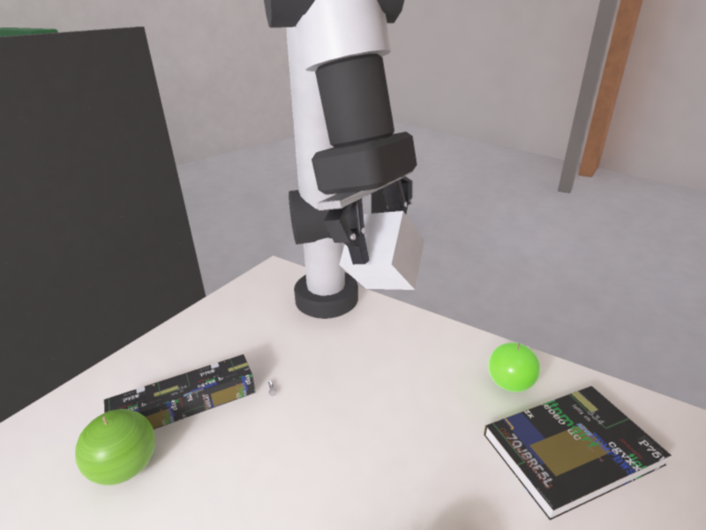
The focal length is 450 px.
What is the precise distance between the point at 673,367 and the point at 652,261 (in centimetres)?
76.9

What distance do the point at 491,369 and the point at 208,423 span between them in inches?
15.24

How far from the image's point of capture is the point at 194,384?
60.6cm

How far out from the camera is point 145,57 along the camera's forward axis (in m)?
0.93

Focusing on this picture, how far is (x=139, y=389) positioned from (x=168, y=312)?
0.59 m

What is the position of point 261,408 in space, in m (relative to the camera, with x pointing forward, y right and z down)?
(0.616, -0.124, 0.195)

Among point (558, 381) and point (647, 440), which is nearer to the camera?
point (647, 440)

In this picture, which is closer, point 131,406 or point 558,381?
point 131,406

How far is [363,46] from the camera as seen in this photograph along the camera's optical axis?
0.32 meters

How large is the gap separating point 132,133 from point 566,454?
3.156 feet

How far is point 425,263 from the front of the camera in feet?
7.04

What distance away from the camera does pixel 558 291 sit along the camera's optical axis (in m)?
1.92

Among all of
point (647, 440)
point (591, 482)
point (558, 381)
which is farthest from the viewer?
point (558, 381)

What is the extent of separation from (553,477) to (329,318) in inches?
16.20

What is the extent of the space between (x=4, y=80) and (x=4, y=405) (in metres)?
0.60

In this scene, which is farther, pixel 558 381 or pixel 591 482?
pixel 558 381

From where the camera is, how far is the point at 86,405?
0.63 metres

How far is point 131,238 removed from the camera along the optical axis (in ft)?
3.32

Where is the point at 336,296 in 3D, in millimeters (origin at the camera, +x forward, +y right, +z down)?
(780, -28, 54)

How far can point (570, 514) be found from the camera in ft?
1.58

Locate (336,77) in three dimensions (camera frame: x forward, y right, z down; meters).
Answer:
(0.330, -0.012, -0.137)

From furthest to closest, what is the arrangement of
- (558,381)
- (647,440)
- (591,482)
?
(558,381), (647,440), (591,482)

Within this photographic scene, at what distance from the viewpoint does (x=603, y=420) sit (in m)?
0.56
